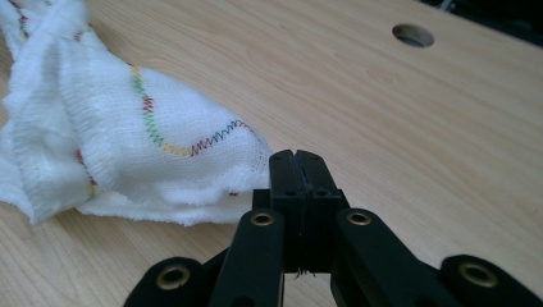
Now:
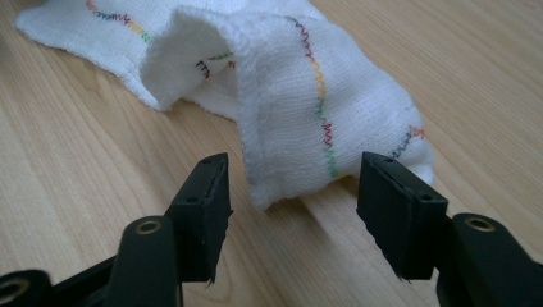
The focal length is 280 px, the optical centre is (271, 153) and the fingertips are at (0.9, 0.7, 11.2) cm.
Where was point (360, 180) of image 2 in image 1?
[237, 283]
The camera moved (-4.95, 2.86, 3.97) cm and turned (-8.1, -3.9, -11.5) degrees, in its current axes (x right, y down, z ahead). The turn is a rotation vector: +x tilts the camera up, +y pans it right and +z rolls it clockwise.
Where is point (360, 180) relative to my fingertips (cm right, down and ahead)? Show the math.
Same point in image 1: (237, 283)
Lens distortion: small
Corrected for the turn = (237, 283) rotated by (8.1, 3.9, 11.5) degrees = (237, 230)
Parallax in x = 237 − 360 = -123 px
Pixels from centre = 237 − 271 = -34 px
Depth = (focal length × move right − pixels from centre × move ahead) ÷ parallax = (280 × (-4.95) − (-34) × 3.97) ÷ (-123) = (-1386 − (-134.98)) ÷ (-123) = -1251.02 ÷ (-123) = 10.2 cm
Right of the camera = (x − centre x) × depth ÷ focal length = (360 − 271) × 10.2 ÷ 280 = 3.2 cm
Down from the camera = (y − centre y) × depth ÷ focal length = (180 − 153) × 10.2 ÷ 280 = 1.0 cm
Offset = (right, down, depth) − fingertips = (3.2, 1.0, 10.2) − (0.9, 0.7, 11.2) = (2.3, 0.3, -1.0) cm
Between the fingers? maybe
